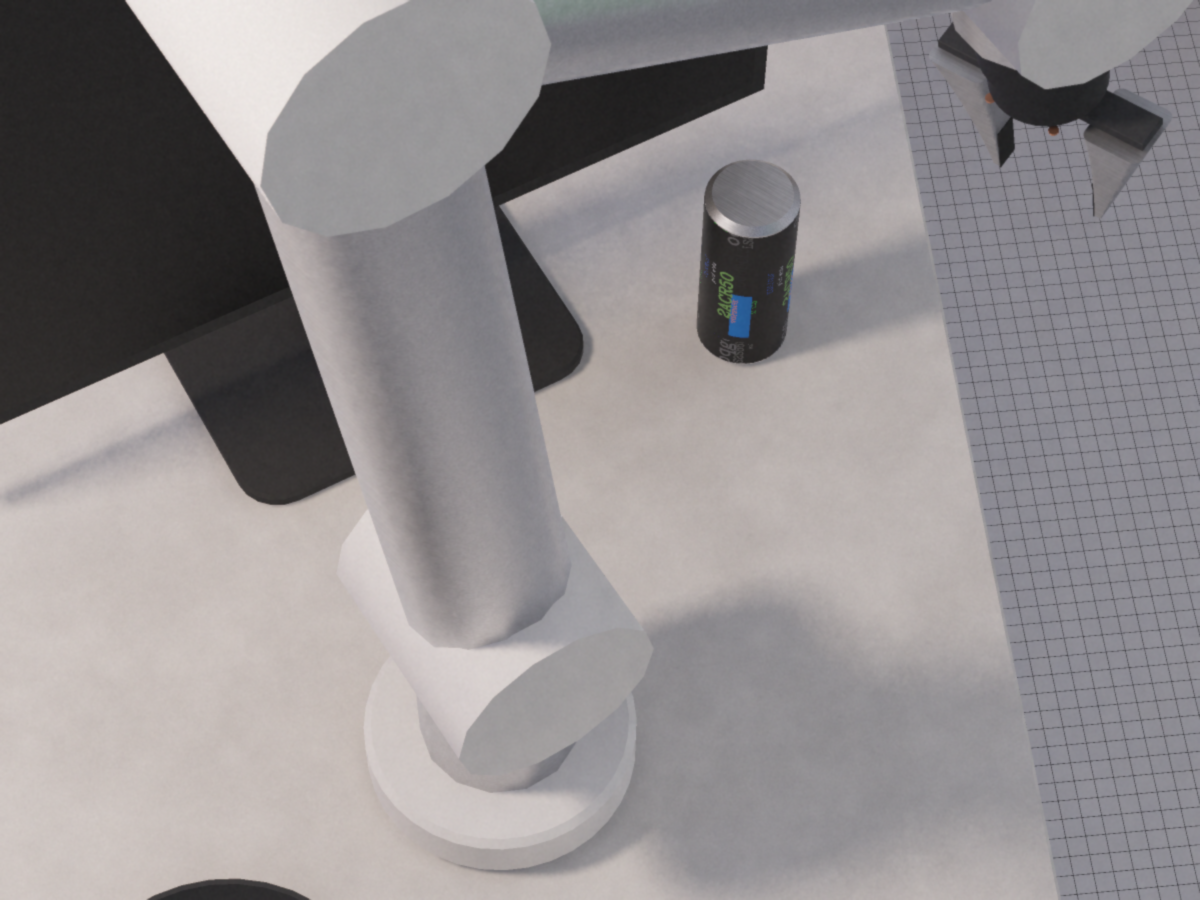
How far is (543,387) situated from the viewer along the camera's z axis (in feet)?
5.319

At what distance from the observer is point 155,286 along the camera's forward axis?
149.6cm

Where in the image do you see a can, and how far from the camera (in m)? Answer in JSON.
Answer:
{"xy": [747, 260], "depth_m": 1.540}

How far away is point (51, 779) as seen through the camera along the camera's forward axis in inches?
58.72

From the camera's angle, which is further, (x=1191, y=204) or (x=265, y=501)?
(x=1191, y=204)

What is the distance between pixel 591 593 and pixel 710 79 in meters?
0.406

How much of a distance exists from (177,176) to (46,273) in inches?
3.34

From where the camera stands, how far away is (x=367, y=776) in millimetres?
1493

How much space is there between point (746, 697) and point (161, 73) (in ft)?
1.509

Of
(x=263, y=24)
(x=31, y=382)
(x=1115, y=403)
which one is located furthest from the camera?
(x=1115, y=403)

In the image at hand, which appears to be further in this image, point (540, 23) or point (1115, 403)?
point (1115, 403)

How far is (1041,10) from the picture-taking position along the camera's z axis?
110.4cm

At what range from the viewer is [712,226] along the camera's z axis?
1.533m

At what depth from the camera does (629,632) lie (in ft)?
4.359

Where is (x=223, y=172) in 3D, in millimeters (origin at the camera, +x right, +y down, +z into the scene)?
(-195, -144, 1449)

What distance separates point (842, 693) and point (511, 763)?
233 mm

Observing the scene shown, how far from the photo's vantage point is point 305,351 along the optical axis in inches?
63.96

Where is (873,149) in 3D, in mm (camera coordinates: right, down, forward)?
(168, -185, 1717)
